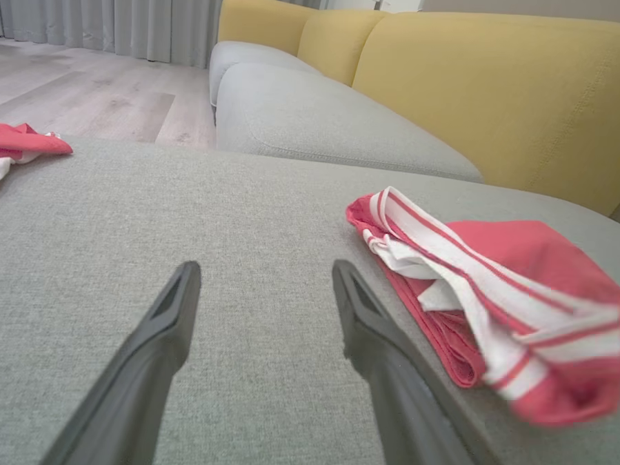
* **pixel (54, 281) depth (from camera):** 175 mm
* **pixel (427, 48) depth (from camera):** 1153 mm
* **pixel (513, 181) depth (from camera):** 810 mm
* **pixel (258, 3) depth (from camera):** 2482 mm
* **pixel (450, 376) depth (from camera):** 200 mm
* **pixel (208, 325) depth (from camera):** 182 mm
